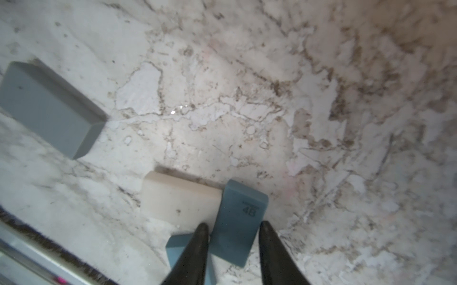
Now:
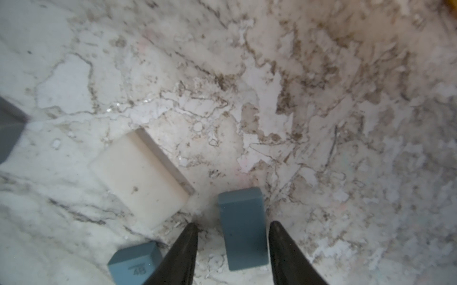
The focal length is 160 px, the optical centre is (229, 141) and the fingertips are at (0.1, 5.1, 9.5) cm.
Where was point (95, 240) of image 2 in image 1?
[152, 226]
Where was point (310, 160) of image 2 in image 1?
[360, 168]
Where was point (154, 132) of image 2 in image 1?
[210, 134]
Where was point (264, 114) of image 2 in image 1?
[317, 120]
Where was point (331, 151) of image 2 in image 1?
[384, 160]
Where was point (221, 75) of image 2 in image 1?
[277, 82]
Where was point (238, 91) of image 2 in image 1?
[292, 97]
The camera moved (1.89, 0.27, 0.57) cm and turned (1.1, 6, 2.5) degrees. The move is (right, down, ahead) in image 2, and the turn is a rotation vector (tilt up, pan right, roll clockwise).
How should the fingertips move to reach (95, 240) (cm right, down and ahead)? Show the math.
Same point in image 1: (152, 226)
Lens distortion: small
With the camera's turn undone = (152, 226) rotated by (-1.1, -6, -2.5) degrees = (133, 239)
Parallax in x = 133 - 95 = 38 px
Pixels from centre = 133 - 229 = -96 px
Depth = (focal length * move right - pixels from centre * move ahead) / parallax = (160 * 1.89 - (-96) * 0.57) / 38 = (302.4 - (-54.72)) / 38 = 357.12 / 38 = 9.4 cm
Right of the camera: about -7.9 cm
Down from the camera: about 5.5 cm
From the fingertips = (right, down, depth) - fingertips = (-7.9, 5.5, 9.4) - (0.1, 5.1, 9.5) = (-8.0, 0.4, -0.1) cm
Between the fingers? no
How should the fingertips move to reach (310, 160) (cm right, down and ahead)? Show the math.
Same point in image 1: (360, 168)
Lens distortion: small
With the camera's turn undone = (360, 168) rotated by (-1.1, -6, -2.5) degrees = (335, 164)
Parallax in x = 335 - 310 = 25 px
Pixels from centre = 335 - 229 = 106 px
Depth = (focal length * move right - pixels from centre * move ahead) / parallax = (160 * 1.89 - 106 * 0.57) / 25 = (302.4 - 60.42) / 25 = 241.98 / 25 = 9.7 cm
Right of the camera = (x - centre x) * depth / focal length = (310 - 229) * 9.7 / 160 = 4.9 cm
Down from the camera = (y - centre y) * depth / focal length = (160 - 141) * 9.7 / 160 = 1.2 cm
From the fingertips = (right, down, depth) - fingertips = (4.9, 1.2, 9.7) - (0.1, 5.1, 9.5) = (4.8, -3.9, 0.2) cm
Between the fingers? no
